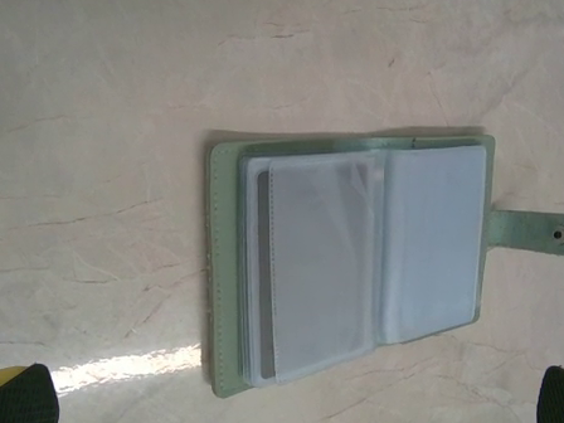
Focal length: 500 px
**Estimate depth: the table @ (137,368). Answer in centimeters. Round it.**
19 cm, roughly.

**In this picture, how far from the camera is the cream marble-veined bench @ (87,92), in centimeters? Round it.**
It's roughly 16 cm from the lens.

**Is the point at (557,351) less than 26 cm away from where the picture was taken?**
No.

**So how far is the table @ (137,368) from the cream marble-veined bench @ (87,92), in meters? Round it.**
Estimated: 0.10 m.

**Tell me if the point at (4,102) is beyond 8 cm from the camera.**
Yes.

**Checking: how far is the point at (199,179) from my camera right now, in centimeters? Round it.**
About 19 cm.

